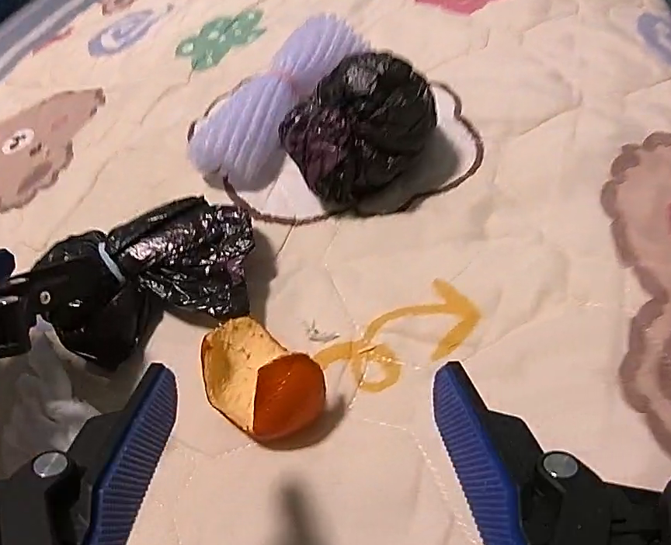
Tell me the depth offset from the spot at pixel (593, 407) to the spot at pixel (498, 120).
[a] 9.8 centimetres
[b] 5.1 centimetres
Answer: a
Find the depth of the spot at pixel (66, 162).
[a] 34.7 centimetres
[b] 16.6 centimetres
[c] 8.0 centimetres
Answer: a
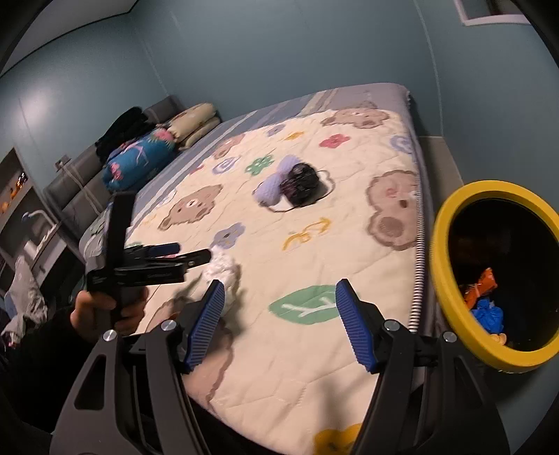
Tell me the depth offset from the spot at pixel (210, 380) to the spot at pixel (161, 246).
[a] 10.9 centimetres
[b] 6.2 centimetres
Answer: a
Find the depth of the spot at pixel (167, 103).
[a] 431.8 centimetres
[b] 198.5 centimetres
Answer: b
